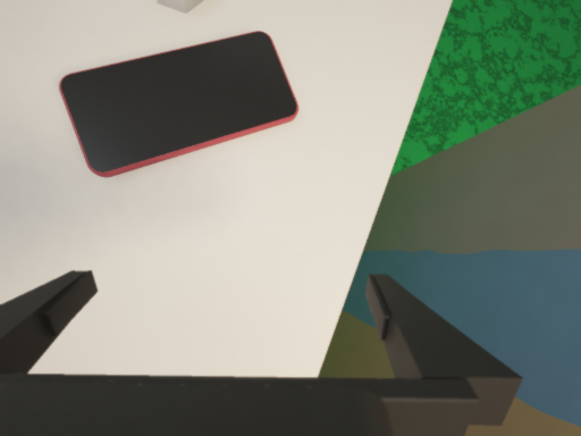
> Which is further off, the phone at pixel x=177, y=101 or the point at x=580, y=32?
The point at x=580, y=32 is the farther one.
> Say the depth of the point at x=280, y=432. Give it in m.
The point at x=280, y=432 sits about 0.059 metres away.
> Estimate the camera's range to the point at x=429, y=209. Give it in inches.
It's about 28.6 inches away.
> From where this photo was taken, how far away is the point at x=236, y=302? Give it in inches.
About 8.9 inches from the camera.
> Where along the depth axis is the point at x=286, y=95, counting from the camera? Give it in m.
About 0.243 metres.
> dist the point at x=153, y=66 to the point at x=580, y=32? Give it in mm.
The distance is about 1994 millimetres.
